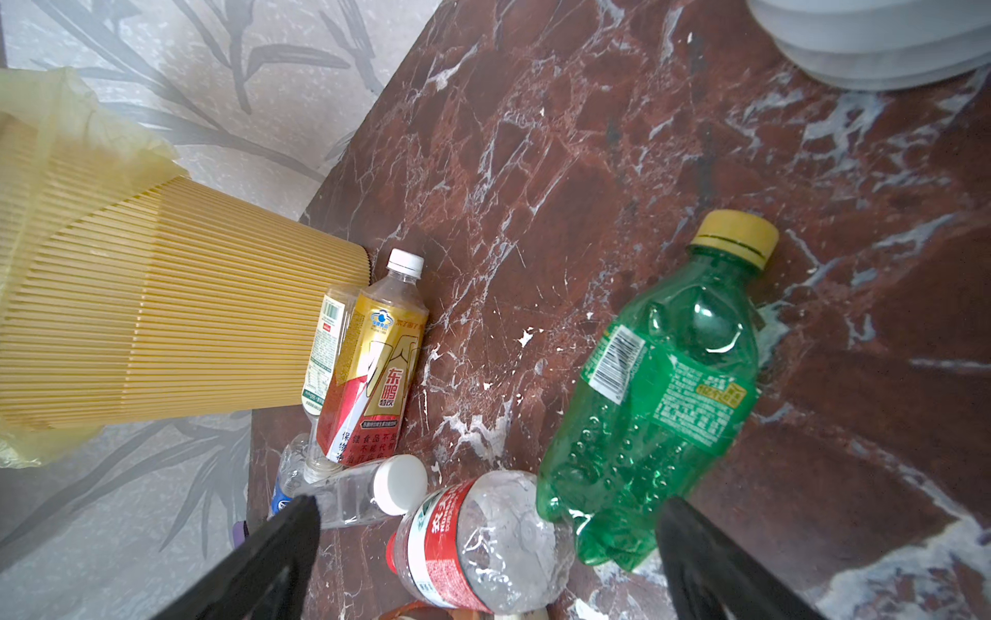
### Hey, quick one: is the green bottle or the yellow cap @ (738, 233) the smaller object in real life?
The yellow cap

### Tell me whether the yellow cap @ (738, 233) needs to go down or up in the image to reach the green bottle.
Down

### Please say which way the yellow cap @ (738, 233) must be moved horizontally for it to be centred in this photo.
Left

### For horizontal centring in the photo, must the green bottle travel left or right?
Left

